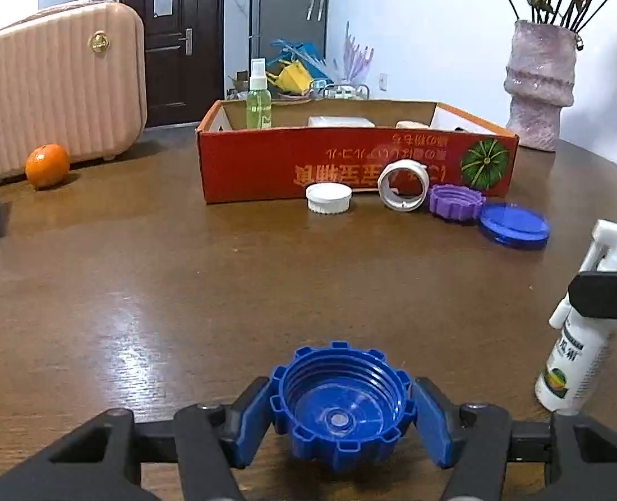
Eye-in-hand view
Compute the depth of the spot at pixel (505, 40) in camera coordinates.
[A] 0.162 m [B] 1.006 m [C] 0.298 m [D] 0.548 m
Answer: B
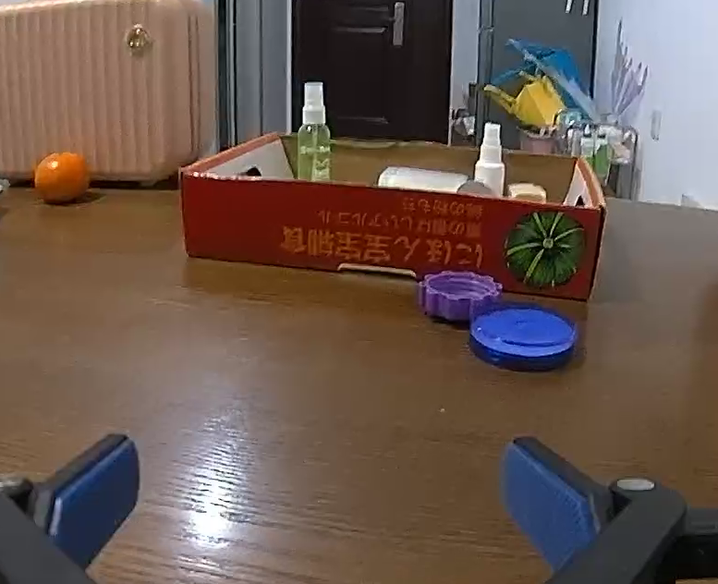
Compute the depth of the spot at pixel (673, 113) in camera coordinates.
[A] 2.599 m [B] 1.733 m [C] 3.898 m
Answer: B
